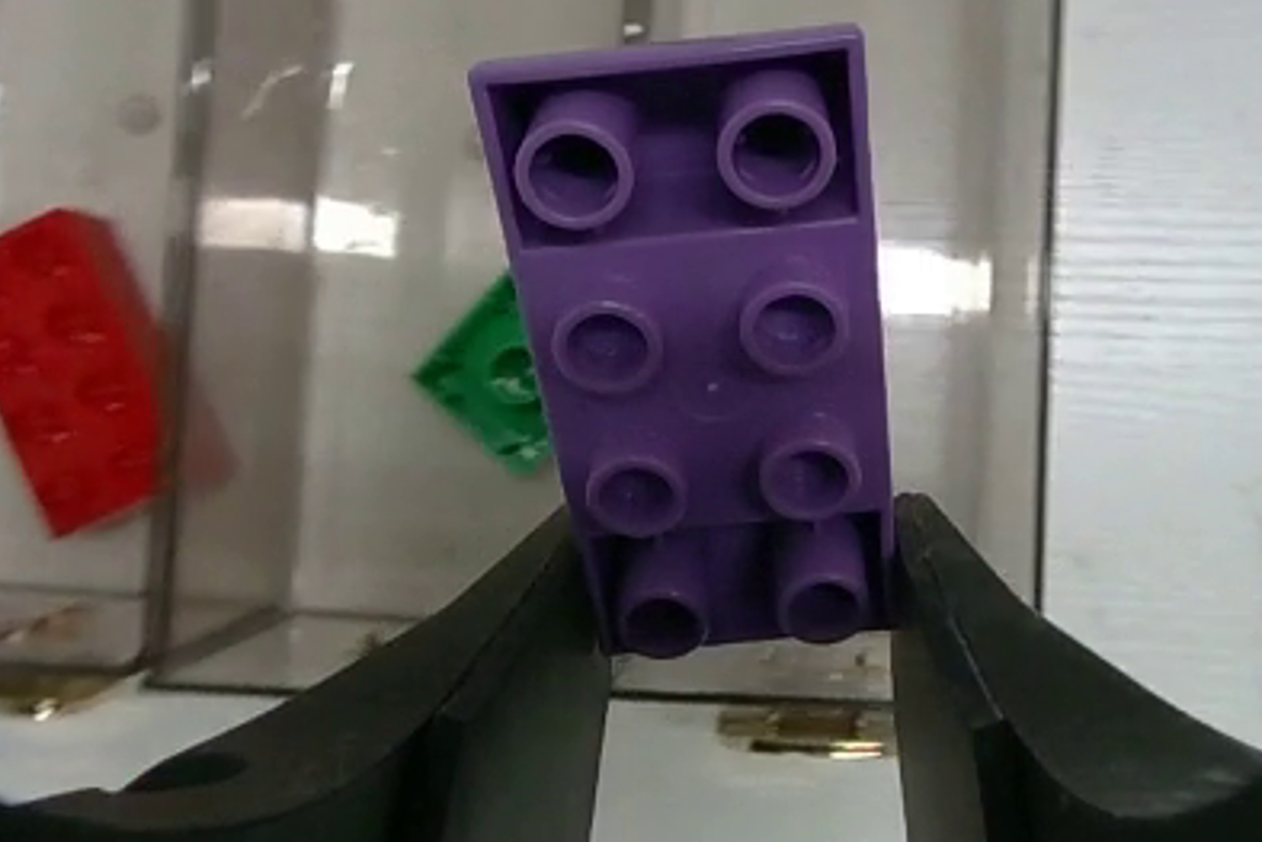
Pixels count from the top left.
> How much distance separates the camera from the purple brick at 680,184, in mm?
109 mm
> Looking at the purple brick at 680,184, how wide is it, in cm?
3.1 cm
